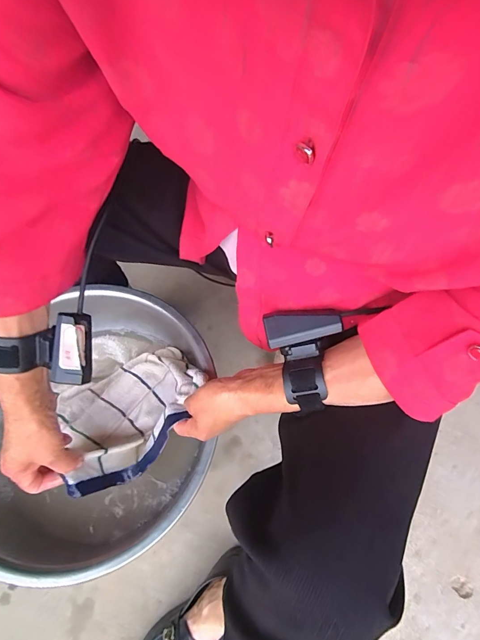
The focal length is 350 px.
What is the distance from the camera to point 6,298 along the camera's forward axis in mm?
304

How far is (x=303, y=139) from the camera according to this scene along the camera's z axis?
0.179 metres

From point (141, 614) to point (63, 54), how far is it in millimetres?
726

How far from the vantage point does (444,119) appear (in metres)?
0.147

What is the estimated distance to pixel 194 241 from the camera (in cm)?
39.1

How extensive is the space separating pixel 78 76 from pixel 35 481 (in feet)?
1.260

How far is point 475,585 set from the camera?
1.744 feet

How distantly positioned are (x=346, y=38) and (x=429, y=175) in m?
0.069

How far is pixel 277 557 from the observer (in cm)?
21.6

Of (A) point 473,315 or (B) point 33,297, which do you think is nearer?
(A) point 473,315

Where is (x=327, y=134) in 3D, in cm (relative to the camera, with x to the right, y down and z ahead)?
(4.2, -8.6, 16.8)

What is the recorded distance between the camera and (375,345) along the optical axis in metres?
0.275

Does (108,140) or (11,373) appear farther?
(11,373)

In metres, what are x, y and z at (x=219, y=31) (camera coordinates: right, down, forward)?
(-0.009, -0.128, 0.165)

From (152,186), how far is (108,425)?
12.78 inches

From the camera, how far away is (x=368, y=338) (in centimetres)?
28.1

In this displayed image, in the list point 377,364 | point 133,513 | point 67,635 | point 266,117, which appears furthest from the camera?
point 67,635

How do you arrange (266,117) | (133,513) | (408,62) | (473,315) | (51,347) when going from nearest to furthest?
(408,62) → (266,117) → (473,315) → (51,347) → (133,513)

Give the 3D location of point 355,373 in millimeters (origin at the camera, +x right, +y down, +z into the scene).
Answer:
(95, 44, 280)

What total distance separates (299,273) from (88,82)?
20.1 cm

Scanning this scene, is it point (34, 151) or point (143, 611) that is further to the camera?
point (143, 611)

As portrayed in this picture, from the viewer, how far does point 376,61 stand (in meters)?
0.137

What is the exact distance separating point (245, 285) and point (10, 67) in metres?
0.221
